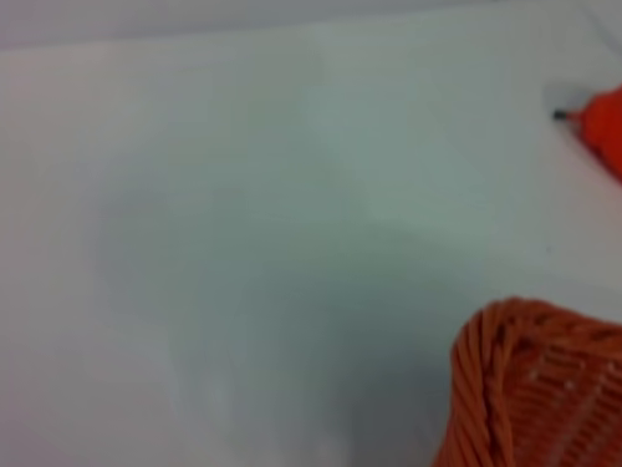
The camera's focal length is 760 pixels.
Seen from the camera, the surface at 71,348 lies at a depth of 29.3 cm.
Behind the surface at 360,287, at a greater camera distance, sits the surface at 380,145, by 7.0 cm.
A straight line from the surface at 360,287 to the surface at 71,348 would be 13.4 cm long.
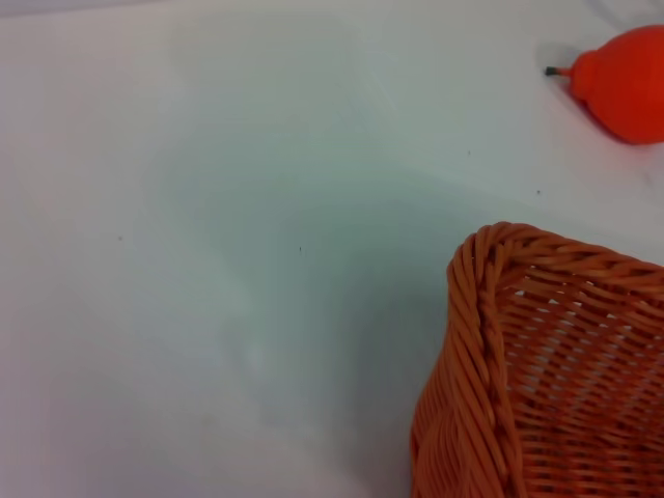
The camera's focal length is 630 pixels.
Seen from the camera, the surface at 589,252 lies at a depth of 25.2 cm.
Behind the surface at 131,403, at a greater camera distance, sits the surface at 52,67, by 8.2 cm.
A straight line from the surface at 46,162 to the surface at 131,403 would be 12.7 cm long.
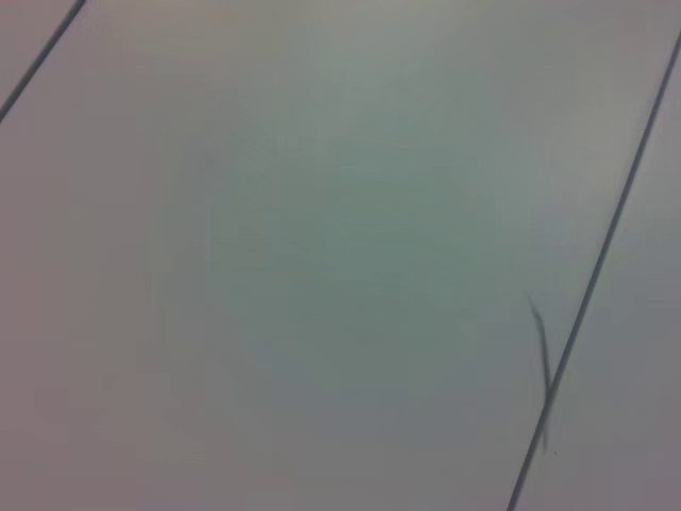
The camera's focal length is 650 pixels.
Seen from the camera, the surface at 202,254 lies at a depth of 36.8 cm.
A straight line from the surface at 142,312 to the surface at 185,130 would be 11.0 cm long.
